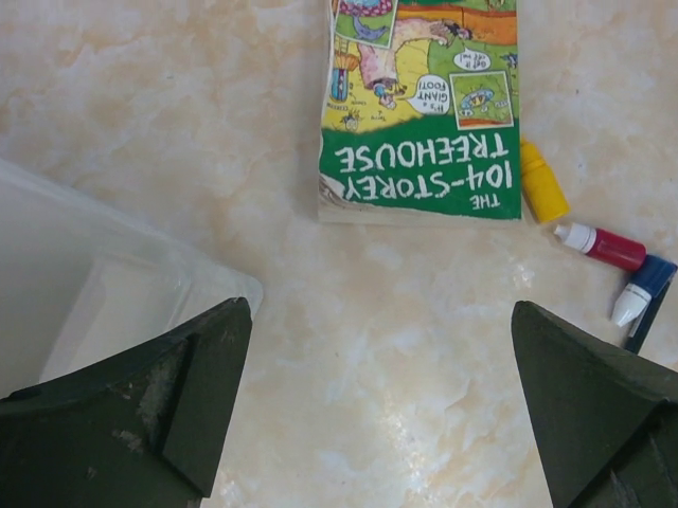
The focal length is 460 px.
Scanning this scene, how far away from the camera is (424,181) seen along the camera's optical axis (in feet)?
0.924

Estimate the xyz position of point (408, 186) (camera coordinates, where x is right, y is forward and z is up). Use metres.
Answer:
(0.043, 0.279, 0.041)

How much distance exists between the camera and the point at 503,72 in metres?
0.294

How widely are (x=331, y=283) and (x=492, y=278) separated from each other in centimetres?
10.8

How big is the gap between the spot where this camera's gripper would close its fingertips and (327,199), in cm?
12.9

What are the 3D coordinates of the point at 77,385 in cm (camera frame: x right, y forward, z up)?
(-4.5, 8.3, -2.3)

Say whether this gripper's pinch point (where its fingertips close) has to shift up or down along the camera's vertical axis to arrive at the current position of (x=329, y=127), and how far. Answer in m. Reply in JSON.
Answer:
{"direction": "up", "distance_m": 0.096}

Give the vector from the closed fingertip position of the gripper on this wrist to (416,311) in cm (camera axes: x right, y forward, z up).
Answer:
(3.9, 15.2, -1.9)

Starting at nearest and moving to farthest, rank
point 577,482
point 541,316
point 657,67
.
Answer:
1. point 577,482
2. point 541,316
3. point 657,67

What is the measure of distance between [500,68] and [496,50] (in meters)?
0.013

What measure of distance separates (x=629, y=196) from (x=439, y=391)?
0.625 feet

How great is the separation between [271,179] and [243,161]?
0.023m

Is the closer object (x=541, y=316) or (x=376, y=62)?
(x=541, y=316)

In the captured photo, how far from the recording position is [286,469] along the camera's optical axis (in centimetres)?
29.2

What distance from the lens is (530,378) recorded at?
0.127 metres

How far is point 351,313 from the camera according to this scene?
0.302m

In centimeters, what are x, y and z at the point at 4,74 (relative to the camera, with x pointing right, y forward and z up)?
(-23.0, 33.3, 12.4)

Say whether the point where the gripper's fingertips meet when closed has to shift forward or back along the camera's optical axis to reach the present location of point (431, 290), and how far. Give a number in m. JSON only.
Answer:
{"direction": "forward", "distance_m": 0.153}

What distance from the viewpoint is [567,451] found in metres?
0.101

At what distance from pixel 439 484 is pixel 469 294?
0.403 feet

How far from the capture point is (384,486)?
0.288 meters

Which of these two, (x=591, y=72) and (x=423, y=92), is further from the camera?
(x=591, y=72)

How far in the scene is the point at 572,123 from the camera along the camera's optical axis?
0.312m

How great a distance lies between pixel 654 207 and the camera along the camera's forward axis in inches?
11.89

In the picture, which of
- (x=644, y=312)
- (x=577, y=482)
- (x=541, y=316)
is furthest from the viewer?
(x=644, y=312)

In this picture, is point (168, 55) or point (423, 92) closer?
point (423, 92)

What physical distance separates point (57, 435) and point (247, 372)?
9.49 inches
